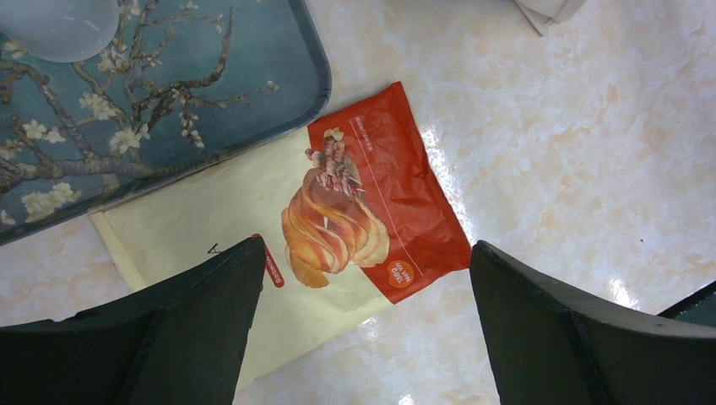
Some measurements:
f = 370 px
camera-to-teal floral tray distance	31.2 centimetres
